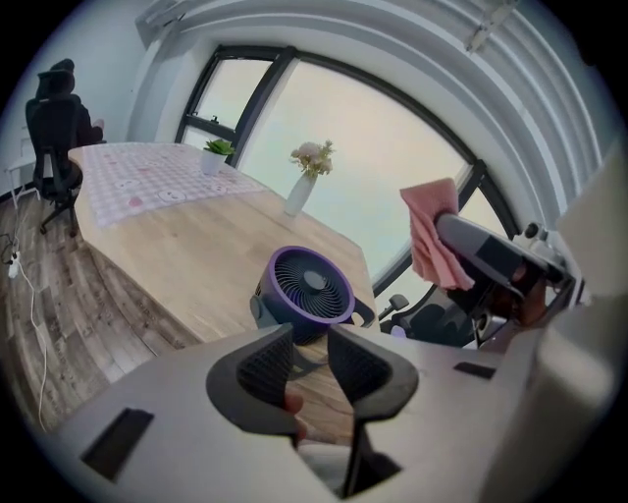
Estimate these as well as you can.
closer one (pixel (224, 349), pixel (213, 257)) = pixel (224, 349)
pixel (299, 189) distance from lens = 562 millimeters
depth to pixel (402, 252) = 1097 millimeters
pixel (399, 155) depth (from camera) = 849 millimeters
depth reading for pixel (397, 154) = 849 millimeters
